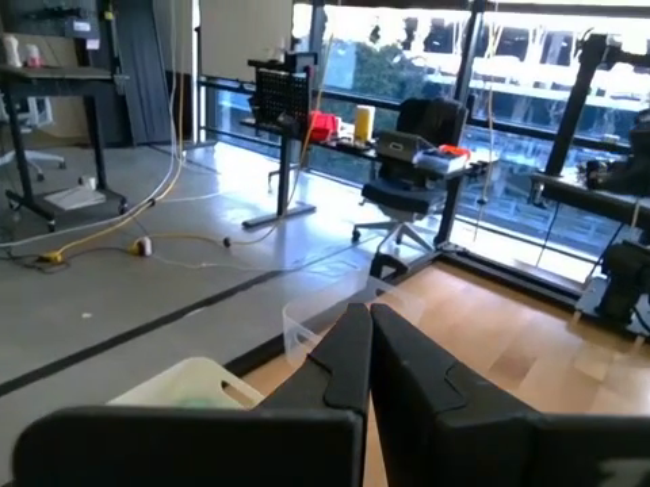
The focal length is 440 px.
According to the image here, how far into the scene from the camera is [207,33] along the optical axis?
4.74 m

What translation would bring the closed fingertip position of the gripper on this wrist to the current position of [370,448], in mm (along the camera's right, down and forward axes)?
(42, 219, 397)

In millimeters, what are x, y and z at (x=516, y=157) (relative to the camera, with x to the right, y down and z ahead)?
(1418, -636, 3226)

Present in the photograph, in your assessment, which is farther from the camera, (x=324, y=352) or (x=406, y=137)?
(x=406, y=137)

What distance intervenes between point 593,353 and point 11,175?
4.10 m

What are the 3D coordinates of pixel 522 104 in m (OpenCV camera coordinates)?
(1.430, -1.007, 3.161)

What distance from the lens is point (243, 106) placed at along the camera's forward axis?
506.8 centimetres

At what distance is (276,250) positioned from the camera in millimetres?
3079

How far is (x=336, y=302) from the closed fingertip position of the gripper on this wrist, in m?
0.64

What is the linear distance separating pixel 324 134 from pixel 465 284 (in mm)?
2060

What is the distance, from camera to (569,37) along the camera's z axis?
2.93 m

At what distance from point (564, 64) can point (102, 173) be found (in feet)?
11.67

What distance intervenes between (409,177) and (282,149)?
1000mm

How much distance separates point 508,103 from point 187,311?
2.66 metres

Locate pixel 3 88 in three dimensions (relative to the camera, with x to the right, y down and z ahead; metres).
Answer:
(-1.927, -0.929, 2.626)

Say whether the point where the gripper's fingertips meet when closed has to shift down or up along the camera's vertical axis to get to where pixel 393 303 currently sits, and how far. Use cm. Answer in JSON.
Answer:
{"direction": "down", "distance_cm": 7.9}

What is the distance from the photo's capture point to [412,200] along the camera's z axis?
2888mm

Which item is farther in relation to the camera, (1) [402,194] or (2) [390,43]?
(2) [390,43]

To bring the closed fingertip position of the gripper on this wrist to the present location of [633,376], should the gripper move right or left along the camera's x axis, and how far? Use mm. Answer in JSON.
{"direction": "right", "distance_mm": 477}

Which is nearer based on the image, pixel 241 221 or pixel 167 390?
pixel 167 390

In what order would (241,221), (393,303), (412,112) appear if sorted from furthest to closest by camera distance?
(241,221), (412,112), (393,303)

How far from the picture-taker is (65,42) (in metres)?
3.53

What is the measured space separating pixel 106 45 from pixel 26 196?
141.5 cm

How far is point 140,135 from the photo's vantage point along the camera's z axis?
499.7 cm

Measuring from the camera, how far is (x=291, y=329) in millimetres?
594

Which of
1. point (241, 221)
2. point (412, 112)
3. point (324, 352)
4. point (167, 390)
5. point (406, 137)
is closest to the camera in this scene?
point (324, 352)

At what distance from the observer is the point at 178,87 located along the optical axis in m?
5.05
